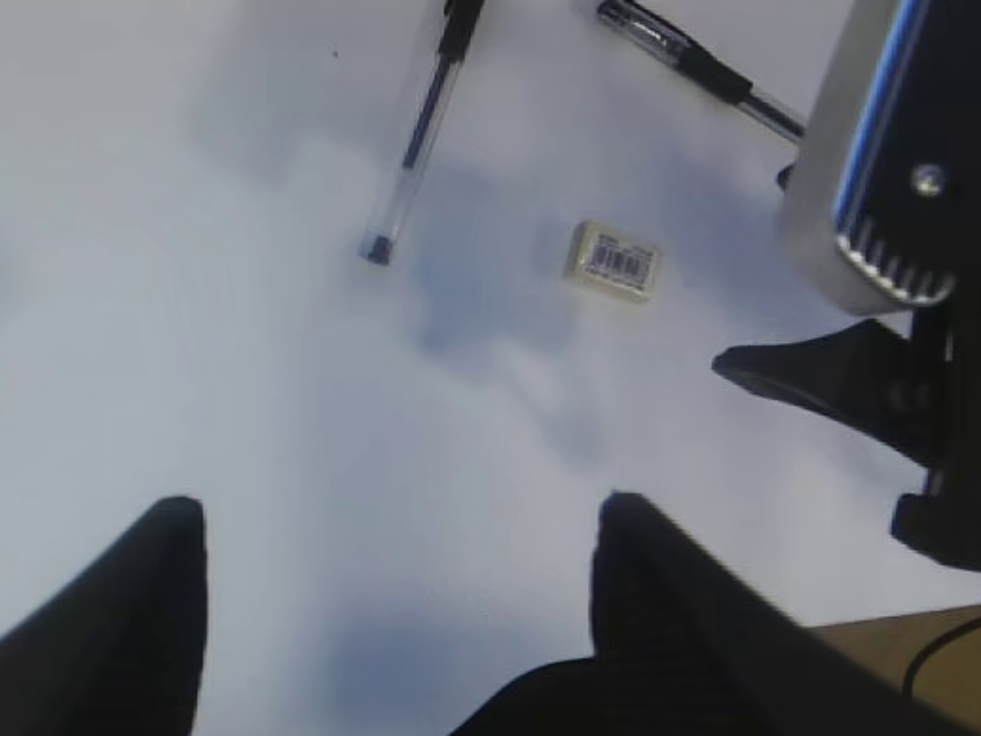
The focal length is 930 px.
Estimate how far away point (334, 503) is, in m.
0.327
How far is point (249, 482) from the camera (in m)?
0.321
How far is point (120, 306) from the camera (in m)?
0.319
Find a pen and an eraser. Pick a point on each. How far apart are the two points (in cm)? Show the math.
Pen: at (439, 84), depth ≈ 34.9 cm
Eraser: at (613, 253), depth ≈ 35.1 cm
Offset in the image plane ≈ 9.1 cm
Depth offset = 35.1 − 34.9 = 0.2 cm
Distance = √(offset in the image plane² + depth offset²) = √(9.1² + 0.2²) = 9.1 cm
